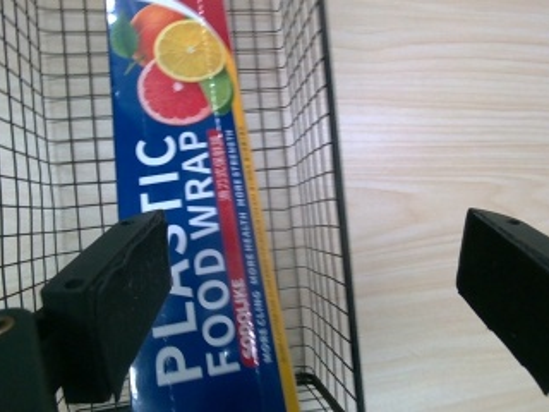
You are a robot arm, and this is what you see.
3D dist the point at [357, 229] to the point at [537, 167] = 158 mm.
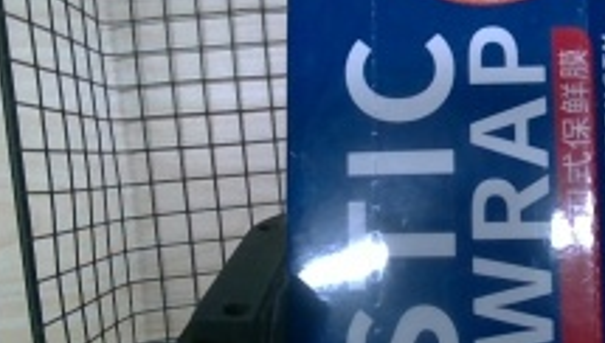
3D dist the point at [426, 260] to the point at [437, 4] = 30 mm.
